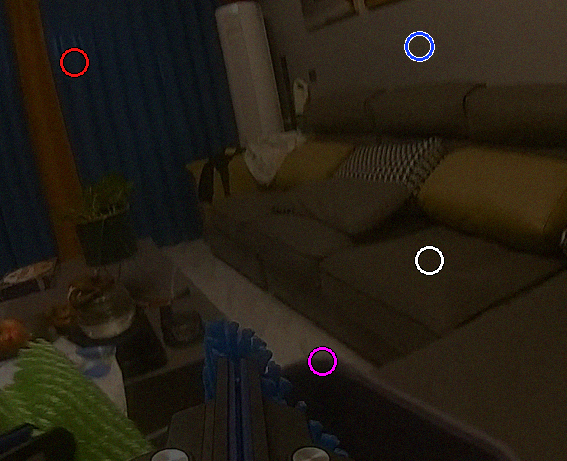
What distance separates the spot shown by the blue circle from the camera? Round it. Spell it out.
two hundred thirteen centimetres

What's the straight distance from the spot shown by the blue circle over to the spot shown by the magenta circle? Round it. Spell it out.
two hundred seventeen centimetres

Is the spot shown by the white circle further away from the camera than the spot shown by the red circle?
no

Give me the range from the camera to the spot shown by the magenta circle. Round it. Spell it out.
thirty-six centimetres

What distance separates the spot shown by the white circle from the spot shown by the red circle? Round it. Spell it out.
two hundred seventy-seven centimetres

